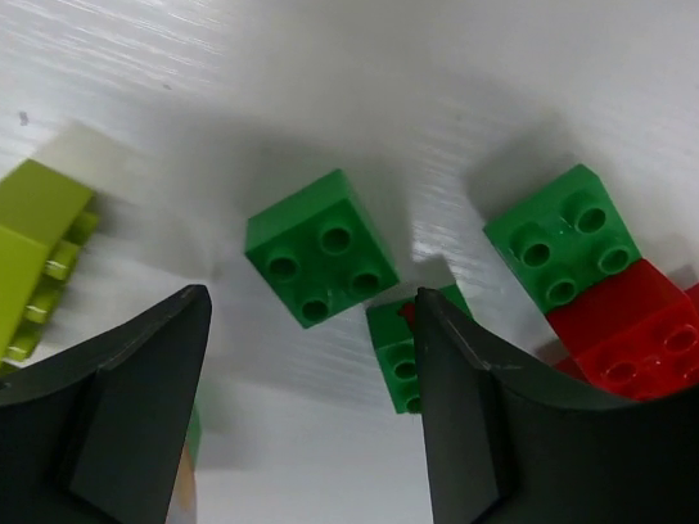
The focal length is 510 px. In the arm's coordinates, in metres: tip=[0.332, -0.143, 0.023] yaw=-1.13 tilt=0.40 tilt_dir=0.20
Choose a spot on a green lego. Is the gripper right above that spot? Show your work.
Green lego: at (315, 245)
Spot straight below the gripper: (302, 299)
Gap right in the picture ~ 0.004 m
Gap up in the picture ~ 0.022 m
Picture right, in the arm's axes = (cos(yaw), sin(yaw)) = (cos(-1.13), sin(-1.13)) = (0.427, -0.904)
Picture up, in the arm's axes = (-sin(yaw), cos(yaw)) = (0.904, 0.427)
Move = gap right * picture right + gap up * picture up = 0.004 * (0.427, -0.904) + 0.022 * (0.904, 0.427) = (0.022, 0.006) m
Goal = tip + move = (0.332, -0.143) + (0.022, 0.006) = (0.354, -0.137) m
Distance to move = sqrt(0.022**2 + 0.006**2) = 0.023 m
Lined up (within 0.02 m)? 0.023 >= 0.02, so no
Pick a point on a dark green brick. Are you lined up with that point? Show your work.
Dark green brick: at (563, 239)
Spot straight below the gripper: (302, 299)
Gap right in the picture ~ 0.071 m
Gap up in the picture ~ 0.022 m
Picture right, in the arm's axes = (cos(yaw), sin(yaw)) = (cos(-1.13), sin(-1.13)) = (0.427, -0.904)
Picture up, in the arm's axes = (-sin(yaw), cos(yaw)) = (0.904, 0.427)
Move = gap right * picture right + gap up * picture up = 0.071 * (0.427, -0.904) + 0.022 * (0.904, 0.427) = (0.050, -0.055) m
Goal = tip + move = (0.332, -0.143) + (0.050, -0.055) = (0.382, -0.198) m
Distance to move = sqrt(0.050**2 + (-0.055)**2) = 0.074 m
Lined up (within 0.02 m)? 0.074 >= 0.02, so no
